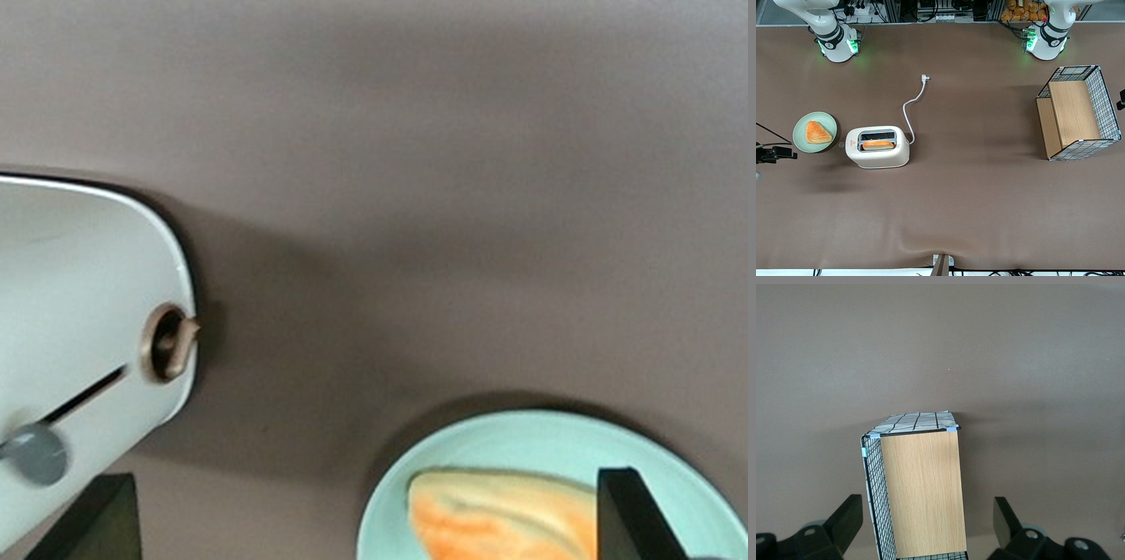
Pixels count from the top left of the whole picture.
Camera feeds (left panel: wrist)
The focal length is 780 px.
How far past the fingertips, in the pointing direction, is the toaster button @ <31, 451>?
11.7 cm
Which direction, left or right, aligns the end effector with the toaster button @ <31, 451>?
left
